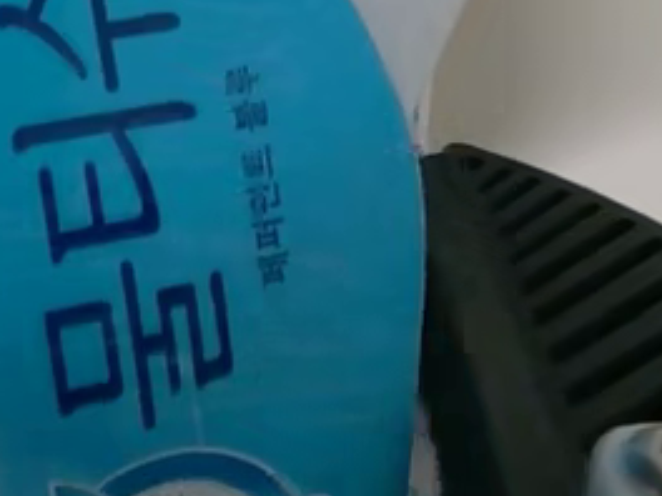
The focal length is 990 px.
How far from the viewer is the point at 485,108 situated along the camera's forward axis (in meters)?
0.145

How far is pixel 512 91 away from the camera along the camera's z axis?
145mm

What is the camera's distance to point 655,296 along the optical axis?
0.088m

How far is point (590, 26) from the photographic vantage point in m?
0.144
